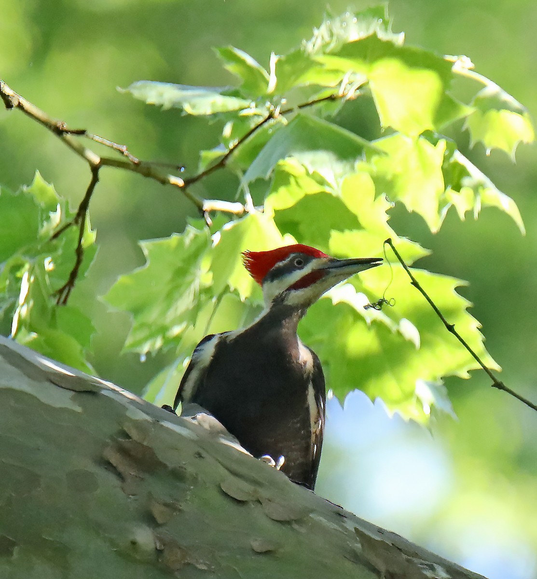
### How far apart, point to point, are pixel <376, 303> and the bird seen at <272, 362>? Roughly is fine. Use a full sentence.
The direct distance between pixel <376, 303> and the bird seen at <272, 362> works out to 12 cm.

### Now find how far pixel <307, 400> is from the thin twig seen at <256, 127>. Roughly is fine. Use a full sentence.
The distance separating the thin twig seen at <256, 127> and pixel <307, 400> is roughly 28 cm.

### Depth reading at the bird seen at <272, 362>? Roughly is fine. Use a full sentence.
Along the camera's viewing axis, the bird seen at <272, 362> is 102 cm out.

### From the bare branch seen at <80, 245>, how far is the green leaf seen at <388, 341>? Roughly is fine. Use a full sentence.
The distance separating the bare branch seen at <80, 245> and the green leaf seen at <388, 341> is roughly 28 cm.

### distance pixel <9, 406> and pixel <158, 285>
Roughly is fine. Use a full sentence.
As the crow flies, pixel <9, 406> to pixel <158, 285> is 26 cm.

### What's the range from the camera to the green leaf seen at <388, 341>? Roughly is fine. Use a full sentence.
The camera depth at the green leaf seen at <388, 341> is 97 cm.

### Estimate how far from the lens the thin twig seen at <256, 127> is. Roughly is fine. Use a full sentence.
The thin twig seen at <256, 127> has a depth from the camera of 89 cm.

